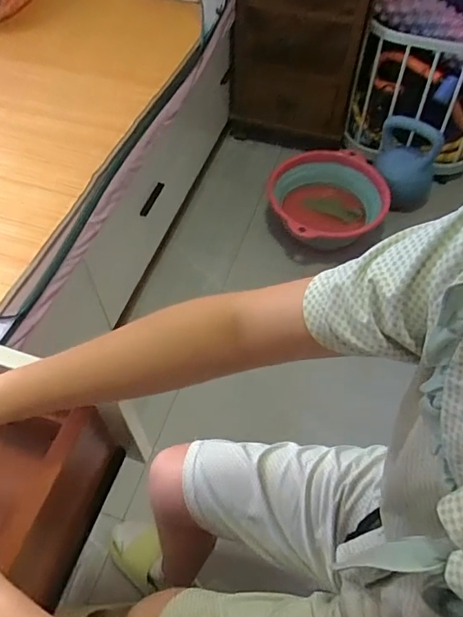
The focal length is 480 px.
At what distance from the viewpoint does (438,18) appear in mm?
1304

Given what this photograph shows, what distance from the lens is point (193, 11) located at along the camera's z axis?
131.3cm

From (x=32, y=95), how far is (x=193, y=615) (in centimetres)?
111.8

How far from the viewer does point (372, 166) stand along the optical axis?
1.541 meters

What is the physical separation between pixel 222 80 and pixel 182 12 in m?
0.212

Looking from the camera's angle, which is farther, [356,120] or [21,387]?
[356,120]

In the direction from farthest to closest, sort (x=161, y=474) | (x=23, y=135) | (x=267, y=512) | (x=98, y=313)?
(x=98, y=313), (x=23, y=135), (x=161, y=474), (x=267, y=512)

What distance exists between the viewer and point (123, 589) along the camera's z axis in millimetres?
965

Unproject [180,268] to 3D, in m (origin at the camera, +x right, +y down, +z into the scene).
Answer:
(-0.158, -0.122, 1.478)

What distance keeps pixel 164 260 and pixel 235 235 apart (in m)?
0.263

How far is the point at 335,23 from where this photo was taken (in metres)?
1.326

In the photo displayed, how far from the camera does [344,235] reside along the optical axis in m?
1.380

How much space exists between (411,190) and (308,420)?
3.361ft

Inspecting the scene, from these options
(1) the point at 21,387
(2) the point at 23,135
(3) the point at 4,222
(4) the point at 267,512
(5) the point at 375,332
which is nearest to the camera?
(5) the point at 375,332

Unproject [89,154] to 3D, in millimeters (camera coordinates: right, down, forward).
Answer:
(-306, -331, 1034)

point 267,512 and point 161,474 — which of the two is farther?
point 161,474

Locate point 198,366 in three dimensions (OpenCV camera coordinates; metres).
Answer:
(-0.027, 0.047, 0.392)

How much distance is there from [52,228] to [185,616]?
67.2cm

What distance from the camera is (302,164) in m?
1.482

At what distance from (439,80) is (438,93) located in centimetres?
3.6

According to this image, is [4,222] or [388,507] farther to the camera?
[4,222]

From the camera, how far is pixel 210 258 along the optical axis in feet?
5.037

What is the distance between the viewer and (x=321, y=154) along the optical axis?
1.476 meters
